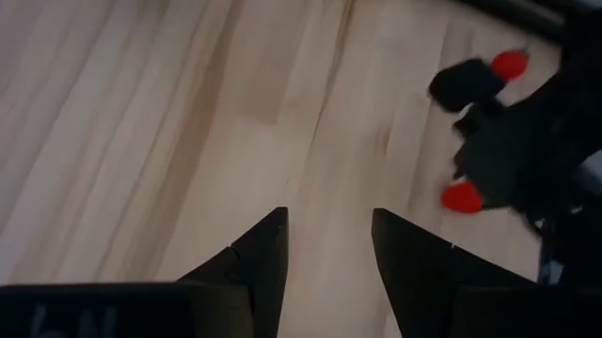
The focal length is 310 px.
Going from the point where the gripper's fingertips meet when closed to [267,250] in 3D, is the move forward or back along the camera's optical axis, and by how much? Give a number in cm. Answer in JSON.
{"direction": "back", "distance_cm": 3.7}

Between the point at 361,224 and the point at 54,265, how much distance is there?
311mm

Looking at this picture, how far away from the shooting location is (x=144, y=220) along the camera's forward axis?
0.305m

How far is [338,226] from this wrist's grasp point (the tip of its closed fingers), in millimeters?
243

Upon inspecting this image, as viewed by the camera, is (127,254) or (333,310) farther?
(333,310)

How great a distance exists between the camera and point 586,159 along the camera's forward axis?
200 mm

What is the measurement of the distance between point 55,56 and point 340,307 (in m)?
0.402

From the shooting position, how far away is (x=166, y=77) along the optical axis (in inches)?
13.12

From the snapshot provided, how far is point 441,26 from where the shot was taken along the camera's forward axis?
0.426 meters

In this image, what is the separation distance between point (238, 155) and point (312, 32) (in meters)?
0.183

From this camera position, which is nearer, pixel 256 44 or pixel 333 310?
pixel 333 310

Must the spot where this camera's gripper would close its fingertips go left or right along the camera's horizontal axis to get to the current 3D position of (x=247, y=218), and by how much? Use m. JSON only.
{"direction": "left", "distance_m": 0.070}

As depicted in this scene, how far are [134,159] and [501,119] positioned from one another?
0.337m

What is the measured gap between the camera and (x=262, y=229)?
0.086 m

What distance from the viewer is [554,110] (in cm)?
20.1

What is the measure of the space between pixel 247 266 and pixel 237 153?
0.924ft

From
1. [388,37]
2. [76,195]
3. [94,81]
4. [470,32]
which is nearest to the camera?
[76,195]

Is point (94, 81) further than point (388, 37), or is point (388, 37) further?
point (388, 37)

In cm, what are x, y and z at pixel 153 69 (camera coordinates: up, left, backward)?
(11.4, 16.4, -33.2)

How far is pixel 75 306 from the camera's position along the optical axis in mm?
35

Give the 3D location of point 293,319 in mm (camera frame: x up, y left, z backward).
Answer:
(-156, 10, -321)

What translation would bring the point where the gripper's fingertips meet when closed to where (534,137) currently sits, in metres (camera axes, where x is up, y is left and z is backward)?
(0.043, -0.151, -0.100)

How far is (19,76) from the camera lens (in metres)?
0.303

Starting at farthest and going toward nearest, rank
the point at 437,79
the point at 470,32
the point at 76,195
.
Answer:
the point at 470,32
the point at 76,195
the point at 437,79

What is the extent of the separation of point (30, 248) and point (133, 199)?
0.096 m

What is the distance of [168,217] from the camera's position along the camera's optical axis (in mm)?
311

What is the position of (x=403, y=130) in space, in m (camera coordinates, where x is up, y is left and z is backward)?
(0.052, -0.128, -0.386)
